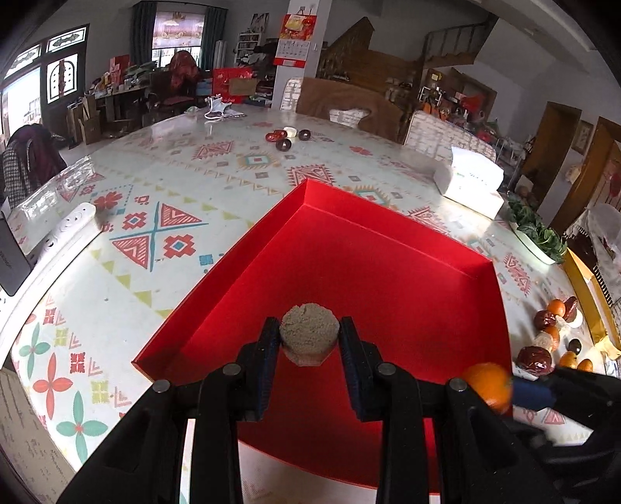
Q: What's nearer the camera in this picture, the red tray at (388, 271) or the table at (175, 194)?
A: The red tray
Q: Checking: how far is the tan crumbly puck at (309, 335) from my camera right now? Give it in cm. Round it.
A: Approx. 11 centimetres
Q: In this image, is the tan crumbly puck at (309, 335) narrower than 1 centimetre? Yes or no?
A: No
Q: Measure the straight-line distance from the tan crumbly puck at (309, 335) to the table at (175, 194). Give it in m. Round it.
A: Approx. 0.25 metres
